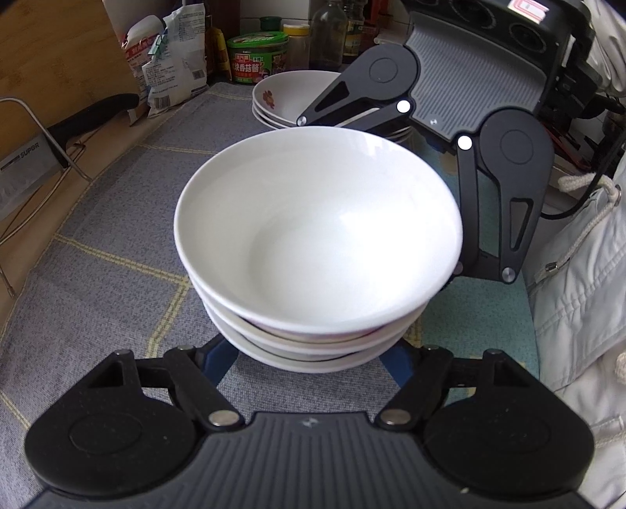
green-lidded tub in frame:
True
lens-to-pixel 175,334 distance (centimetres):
16.3
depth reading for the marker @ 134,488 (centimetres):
Marker not visible
